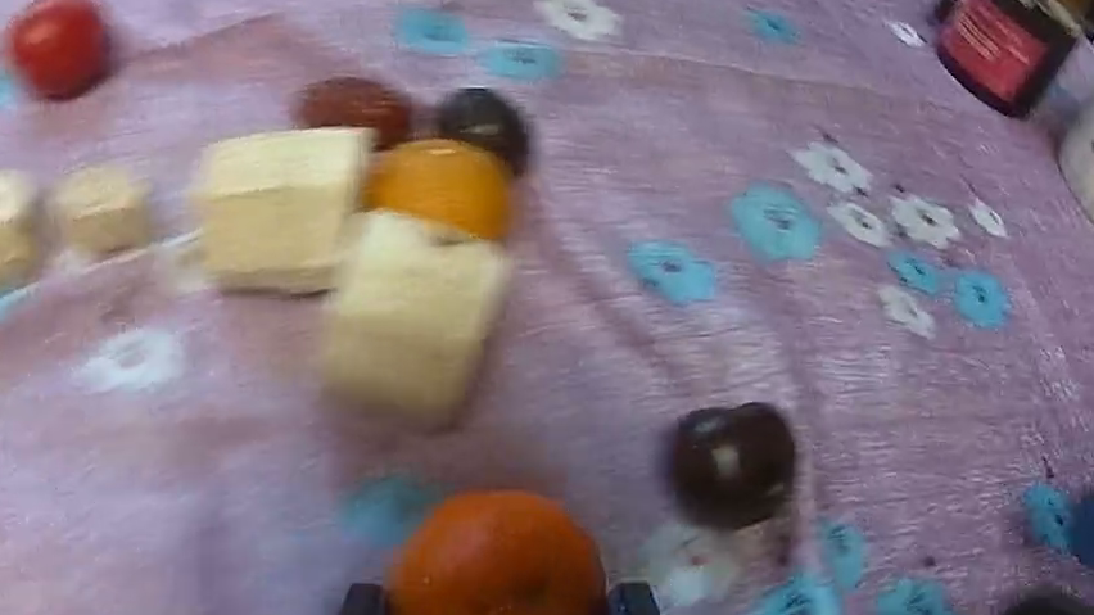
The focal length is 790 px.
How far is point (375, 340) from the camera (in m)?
0.133
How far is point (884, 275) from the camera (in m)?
0.206
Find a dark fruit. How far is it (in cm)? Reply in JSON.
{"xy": [731, 459], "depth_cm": 14.4}
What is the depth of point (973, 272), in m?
0.217
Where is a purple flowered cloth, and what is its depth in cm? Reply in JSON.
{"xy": [31, 534], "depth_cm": 13.0}
